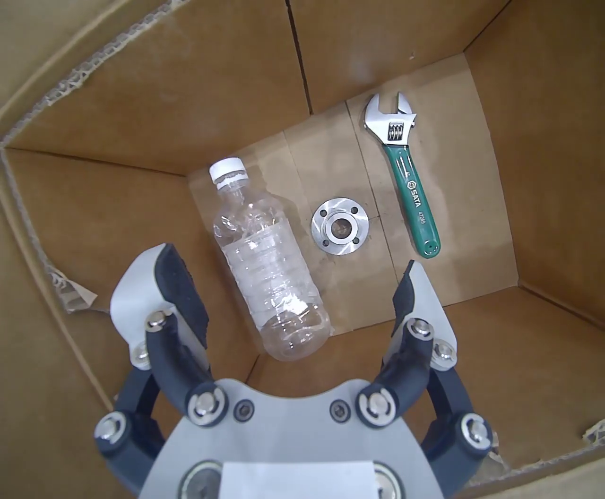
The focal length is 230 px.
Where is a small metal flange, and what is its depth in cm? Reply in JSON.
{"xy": [339, 224], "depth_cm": 22.8}
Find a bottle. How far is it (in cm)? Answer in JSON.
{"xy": [253, 233], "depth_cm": 19.3}
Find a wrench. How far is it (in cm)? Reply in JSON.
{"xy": [391, 129], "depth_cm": 20.0}
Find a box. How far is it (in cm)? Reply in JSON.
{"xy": [108, 153], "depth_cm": 14.9}
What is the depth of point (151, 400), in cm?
7.6
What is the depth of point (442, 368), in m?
0.076
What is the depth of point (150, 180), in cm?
19.7
